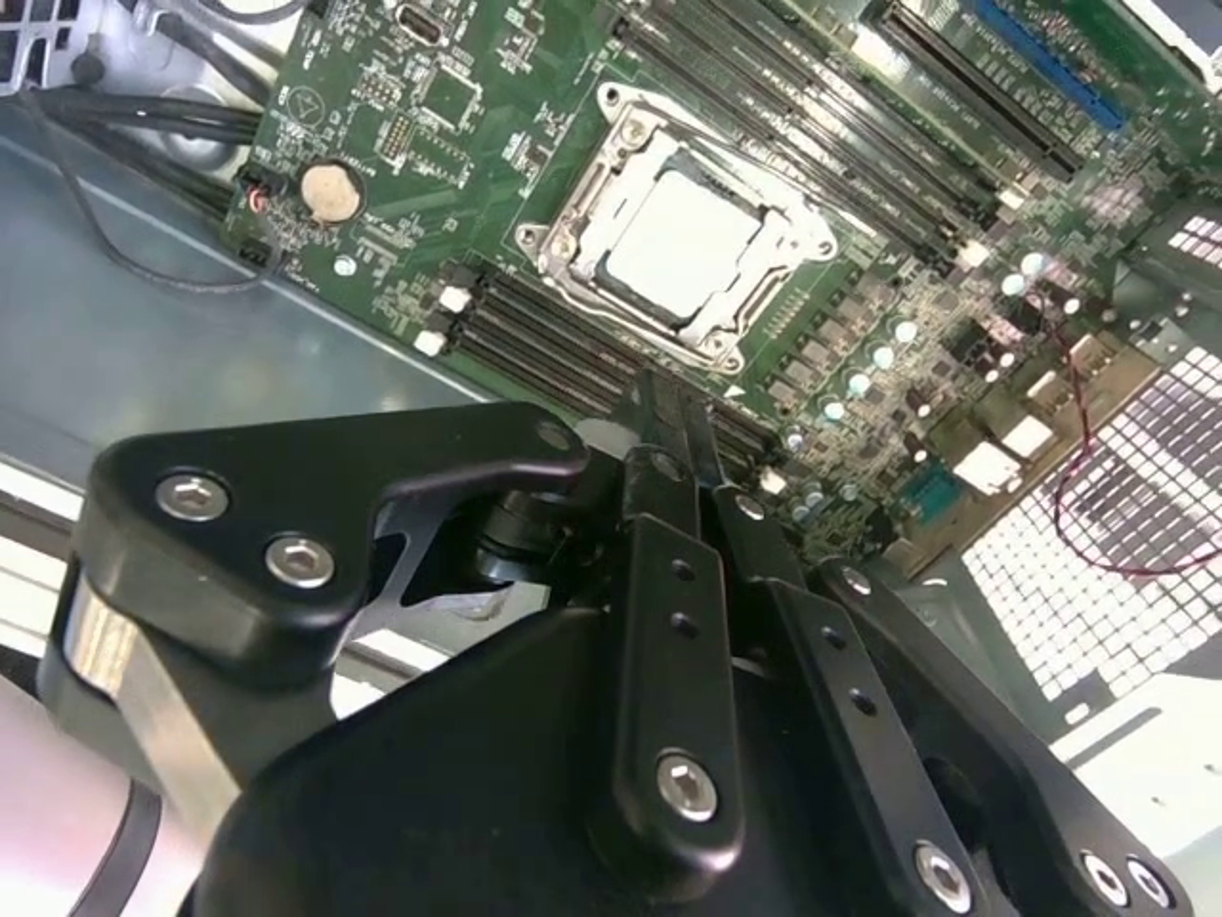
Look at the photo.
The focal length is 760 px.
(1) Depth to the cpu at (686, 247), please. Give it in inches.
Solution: 10.8in.
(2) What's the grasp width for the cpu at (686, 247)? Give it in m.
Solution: 0.042m.
